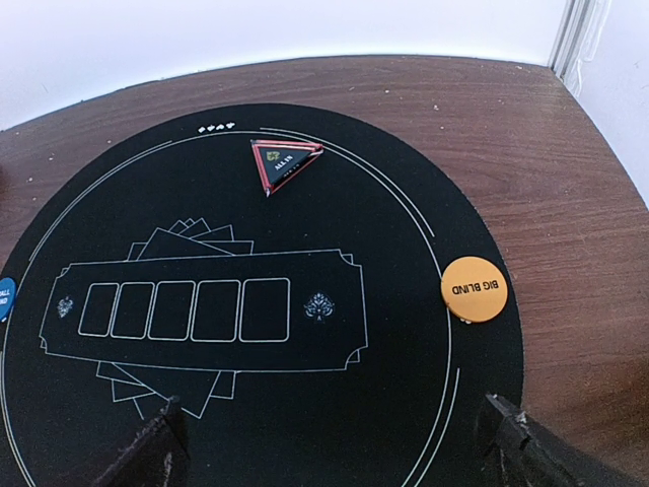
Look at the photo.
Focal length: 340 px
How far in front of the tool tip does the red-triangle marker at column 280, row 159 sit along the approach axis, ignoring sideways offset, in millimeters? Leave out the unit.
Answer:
234
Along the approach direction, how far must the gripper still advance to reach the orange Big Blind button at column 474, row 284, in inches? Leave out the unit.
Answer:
5.0
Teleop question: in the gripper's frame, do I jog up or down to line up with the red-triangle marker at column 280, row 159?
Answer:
up
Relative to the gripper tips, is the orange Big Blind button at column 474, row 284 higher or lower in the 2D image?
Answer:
higher
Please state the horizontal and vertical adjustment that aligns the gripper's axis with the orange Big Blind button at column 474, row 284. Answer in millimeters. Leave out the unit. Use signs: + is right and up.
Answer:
(97, -29)
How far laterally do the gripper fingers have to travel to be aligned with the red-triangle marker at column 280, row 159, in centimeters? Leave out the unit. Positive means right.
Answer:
-4.5
